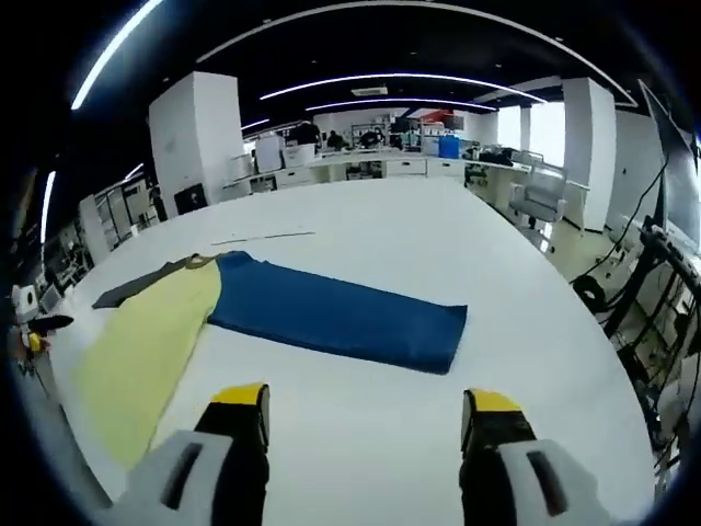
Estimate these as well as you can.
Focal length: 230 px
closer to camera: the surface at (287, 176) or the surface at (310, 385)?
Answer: The surface at (310, 385).
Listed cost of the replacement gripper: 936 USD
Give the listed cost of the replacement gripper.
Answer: 936 USD
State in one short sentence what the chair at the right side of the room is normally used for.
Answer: It is normally used for sitting on.
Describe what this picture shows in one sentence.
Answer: A wide fisheye view shows a yellow, blue and dark grey long-sleeved shirt laid out on a large white table in an office-like room, with two black and yellow gripper fingers in the foreground.
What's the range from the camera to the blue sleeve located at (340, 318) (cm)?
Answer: 23.7 cm.
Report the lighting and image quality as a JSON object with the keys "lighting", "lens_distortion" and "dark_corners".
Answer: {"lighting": "bright indoor light with linear ceiling lights", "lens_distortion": true, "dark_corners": true}
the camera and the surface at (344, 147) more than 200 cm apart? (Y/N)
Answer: Y.
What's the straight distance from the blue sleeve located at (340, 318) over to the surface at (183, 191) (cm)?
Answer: 291.2 cm.
